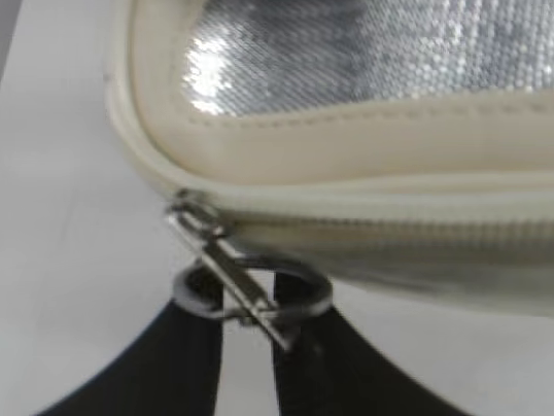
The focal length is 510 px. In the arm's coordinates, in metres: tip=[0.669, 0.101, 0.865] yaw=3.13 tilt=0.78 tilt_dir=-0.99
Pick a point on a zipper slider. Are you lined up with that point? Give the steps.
Zipper slider: pixel (196, 218)
Where the gripper would land, going straight down: (365, 297)
Gap right in the image ≈ 0.008 m (as if seen from straight overhead; perspective puts the point's pixel left of the landing spot)
Gap up in the image ≈ 0.014 m
Image right, in the arm's axes = (cos(yaw), sin(yaw)) = (cos(3.13), sin(3.13)) = (-1.000, 0.012)
Image up, in the arm's axes = (-sin(yaw), cos(yaw)) = (-0.012, -1.000)
Move = gap right * image right + gap up * image up = 0.008 * (-1.000, 0.012) + 0.014 * (-0.012, -1.000) = (-0.008, -0.014) m
Target = tip + move = (0.669, 0.101) + (-0.008, -0.014) = (0.661, 0.087) m
Length of the move = sqrt((-0.008)^2 + (-0.014)^2) = 0.016 m
Lined up (within 0.02 m)? 0.016 < 0.02, so yes
